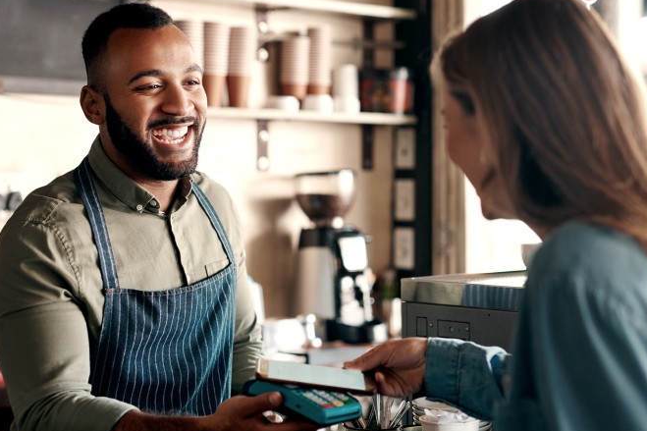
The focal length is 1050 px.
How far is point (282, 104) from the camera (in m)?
4.14
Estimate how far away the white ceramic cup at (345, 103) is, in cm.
433.2
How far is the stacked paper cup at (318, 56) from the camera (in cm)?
423.0
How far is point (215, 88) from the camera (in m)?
3.94
